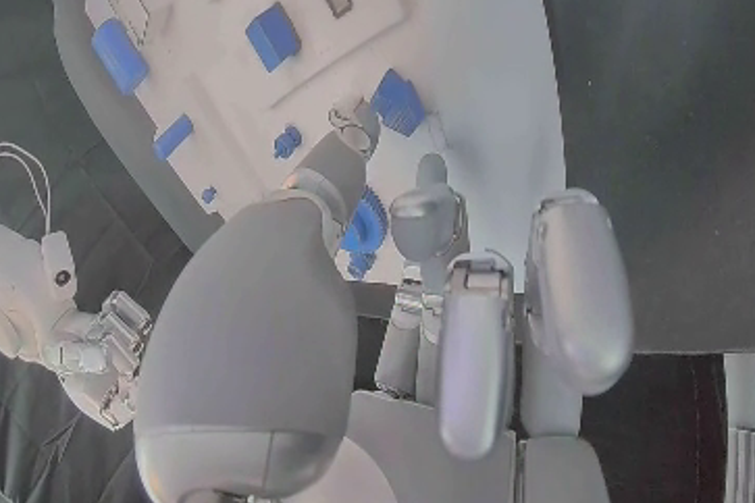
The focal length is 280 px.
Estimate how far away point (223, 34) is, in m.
0.155
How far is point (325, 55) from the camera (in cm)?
13.1
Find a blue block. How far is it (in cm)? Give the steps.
Pixel: (273, 36)
Edge pixels: (260, 14), (286, 59)
Span in the image = sqrt((286 - 260)^2 + (59 - 14)^2) = 52 px
Physical span: about 2.3 cm
Distance from the camera = focal length * physical span / span in the image = 280 * 2.3 / 52 = 12.4 cm
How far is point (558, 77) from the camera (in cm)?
9.9
